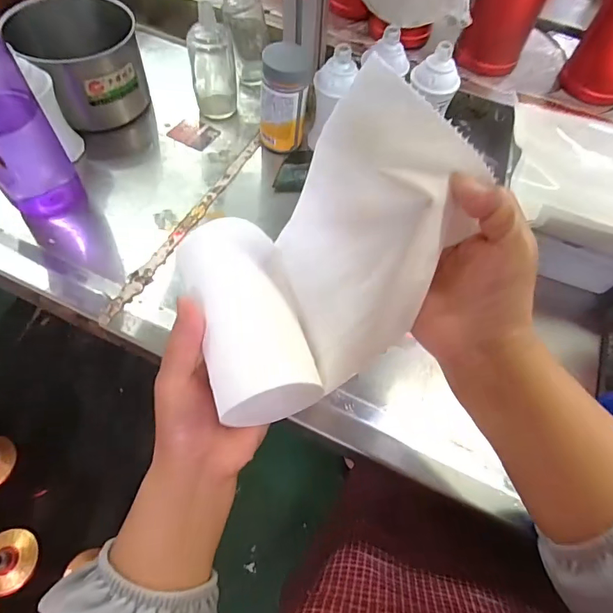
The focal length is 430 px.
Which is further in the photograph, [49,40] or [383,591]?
[49,40]

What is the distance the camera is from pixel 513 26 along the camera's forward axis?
53.1 centimetres

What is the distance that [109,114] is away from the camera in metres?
0.528

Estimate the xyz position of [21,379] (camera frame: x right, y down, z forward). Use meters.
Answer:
(-0.632, 0.161, 0.959)

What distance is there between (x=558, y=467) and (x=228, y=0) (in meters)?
0.589

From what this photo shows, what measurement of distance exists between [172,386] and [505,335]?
0.652 feet

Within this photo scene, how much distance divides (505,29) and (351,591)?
0.644 m

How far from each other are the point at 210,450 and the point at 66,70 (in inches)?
17.80

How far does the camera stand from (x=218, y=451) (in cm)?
28.2

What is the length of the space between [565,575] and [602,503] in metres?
0.054

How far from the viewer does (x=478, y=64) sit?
0.583m

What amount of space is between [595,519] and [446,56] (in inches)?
17.95

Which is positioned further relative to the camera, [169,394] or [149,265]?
[149,265]

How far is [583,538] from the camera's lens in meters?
0.228

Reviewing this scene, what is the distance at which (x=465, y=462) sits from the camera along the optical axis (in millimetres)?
349

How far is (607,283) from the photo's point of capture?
42.9 centimetres

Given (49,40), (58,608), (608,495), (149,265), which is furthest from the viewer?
(49,40)

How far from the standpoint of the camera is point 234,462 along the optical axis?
28.7 centimetres

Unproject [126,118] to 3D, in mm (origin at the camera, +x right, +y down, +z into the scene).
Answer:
(-229, -239, 546)

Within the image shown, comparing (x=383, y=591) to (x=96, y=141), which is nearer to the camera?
(x=383, y=591)

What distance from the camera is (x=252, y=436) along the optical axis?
0.292m

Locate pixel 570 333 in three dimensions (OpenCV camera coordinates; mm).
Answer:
(278, 28, 443)

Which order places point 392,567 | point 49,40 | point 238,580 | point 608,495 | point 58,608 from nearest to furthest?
point 608,495, point 58,608, point 392,567, point 49,40, point 238,580
